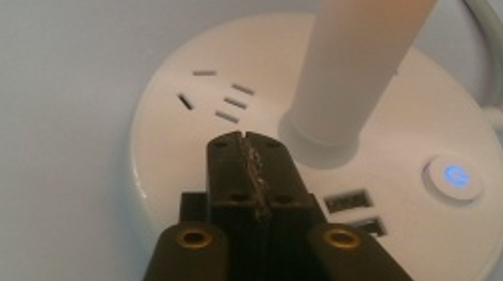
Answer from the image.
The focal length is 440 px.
**Question:** 0.03 metres of clearance, enough for the round button? Answer yes or no.
**Answer:** Yes

